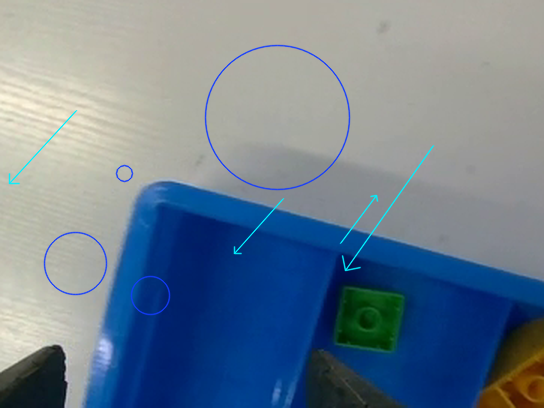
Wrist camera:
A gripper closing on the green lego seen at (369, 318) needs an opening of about 32 mm.
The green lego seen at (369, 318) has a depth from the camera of 312 mm.
